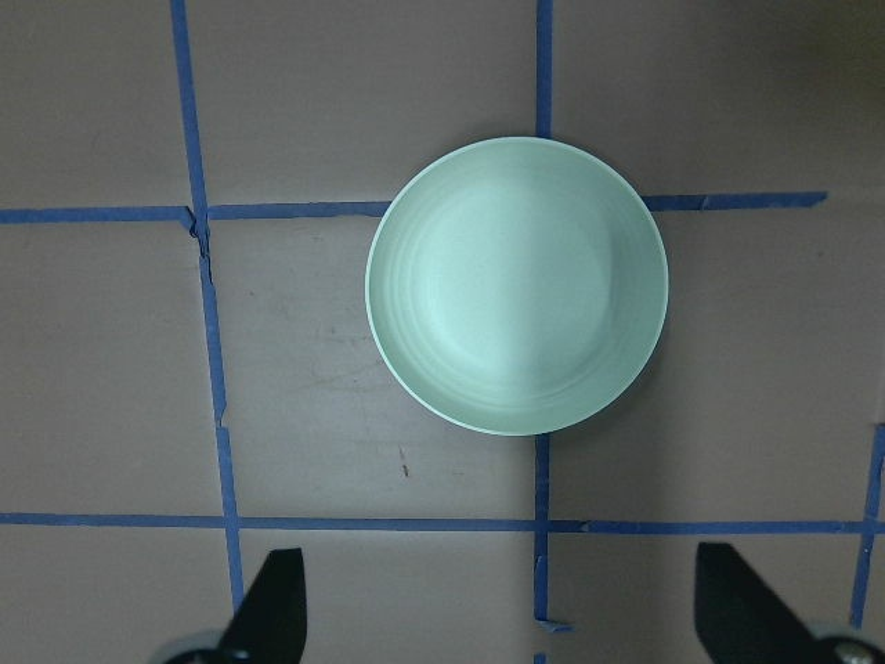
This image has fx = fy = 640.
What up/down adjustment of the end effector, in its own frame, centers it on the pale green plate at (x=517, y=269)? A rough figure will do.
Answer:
Up 0.07 m.
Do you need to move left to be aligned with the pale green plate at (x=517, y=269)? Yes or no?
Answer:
no
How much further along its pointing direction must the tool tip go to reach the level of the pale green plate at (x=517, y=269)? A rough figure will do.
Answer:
Approx. 0.29 m.
